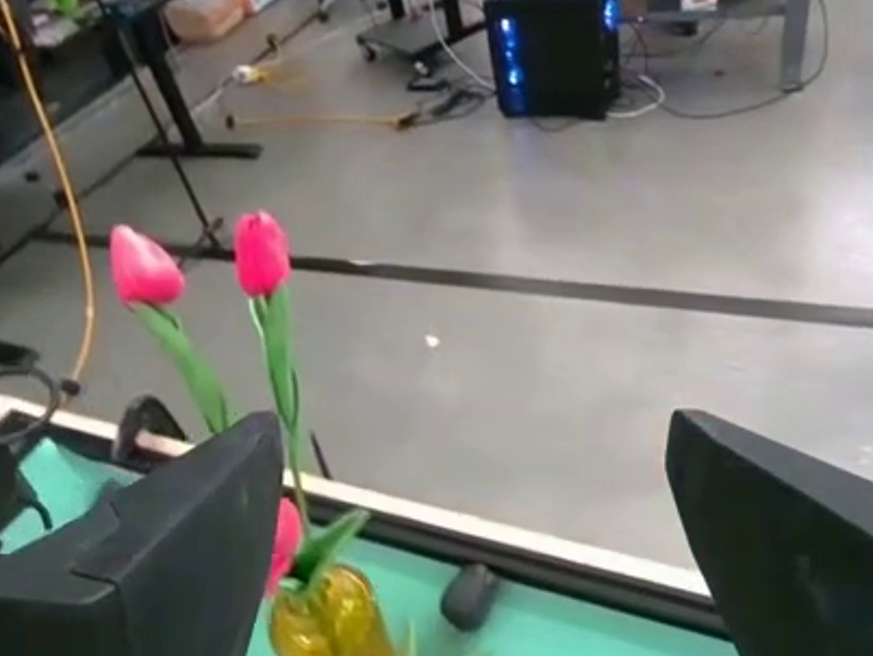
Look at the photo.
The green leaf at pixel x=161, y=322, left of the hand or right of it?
left

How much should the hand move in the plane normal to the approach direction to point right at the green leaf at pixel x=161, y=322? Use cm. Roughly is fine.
left: 15, down: 8

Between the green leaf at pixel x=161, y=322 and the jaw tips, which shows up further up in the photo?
the green leaf at pixel x=161, y=322

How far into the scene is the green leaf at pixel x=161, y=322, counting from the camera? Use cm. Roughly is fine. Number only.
38

